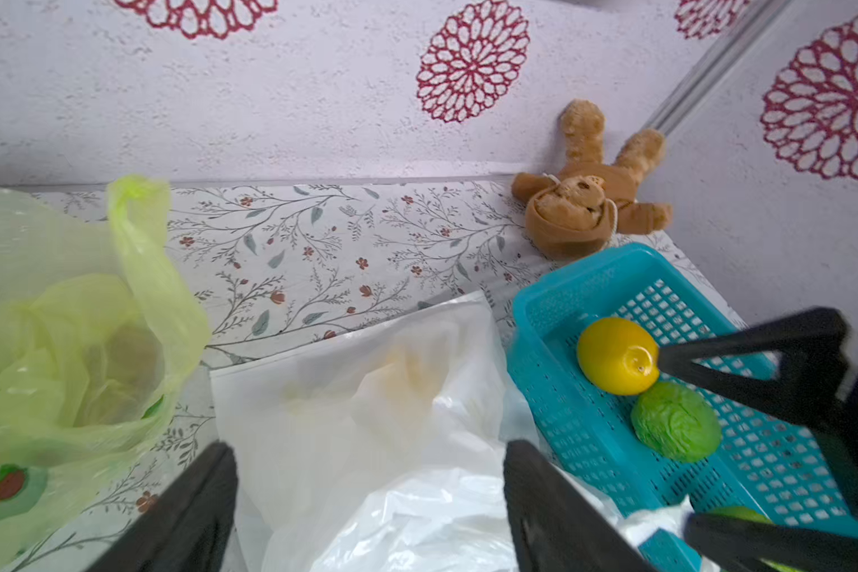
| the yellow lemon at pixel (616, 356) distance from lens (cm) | 42.3 |
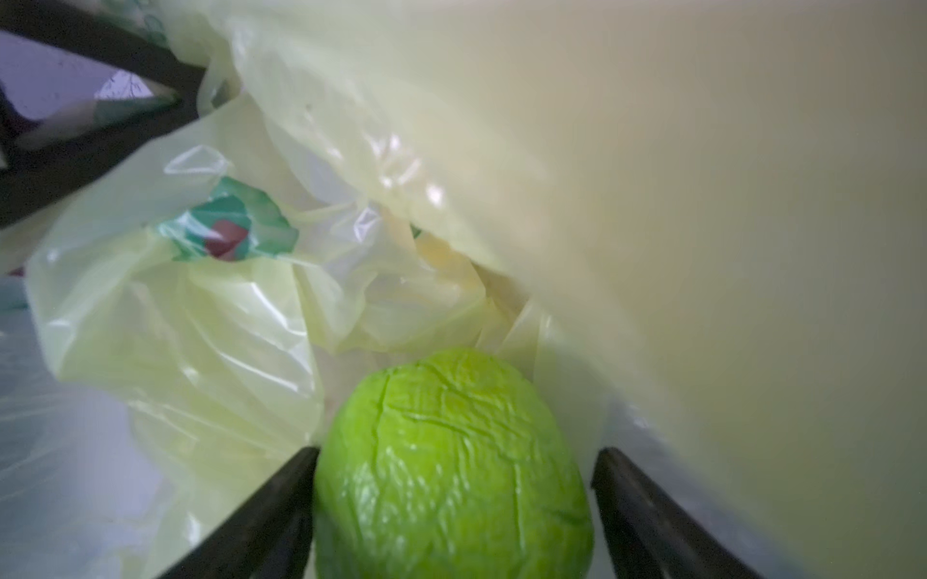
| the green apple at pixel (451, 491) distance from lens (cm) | 7.0 |
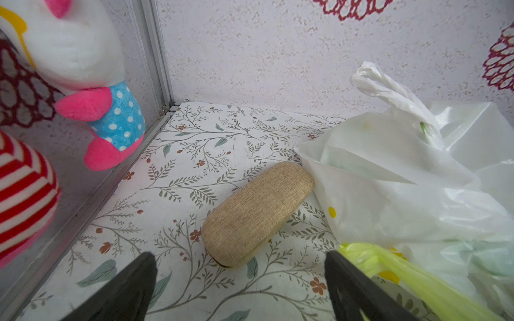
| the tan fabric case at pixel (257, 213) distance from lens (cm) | 18.2 |
